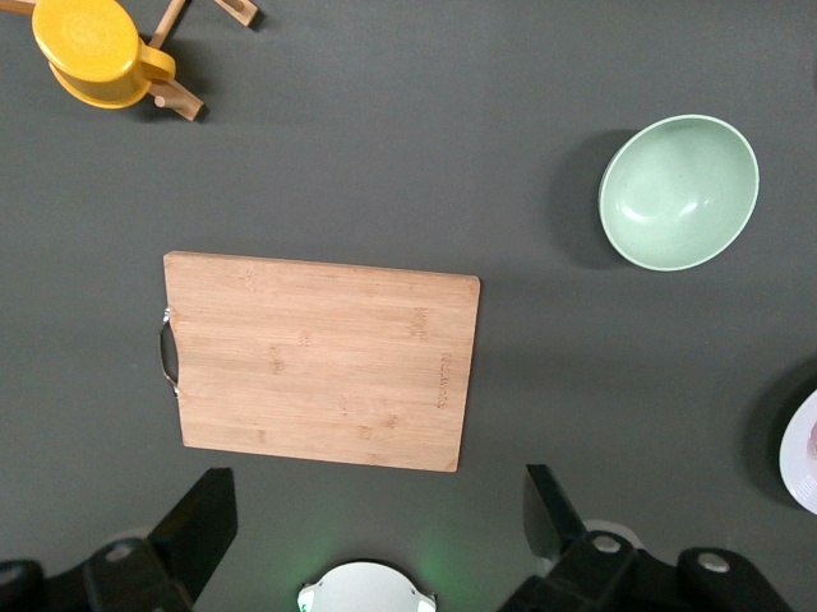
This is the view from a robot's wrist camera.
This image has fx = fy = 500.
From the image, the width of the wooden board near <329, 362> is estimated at 32 centimeters.
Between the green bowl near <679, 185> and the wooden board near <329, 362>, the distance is 39 centimeters.
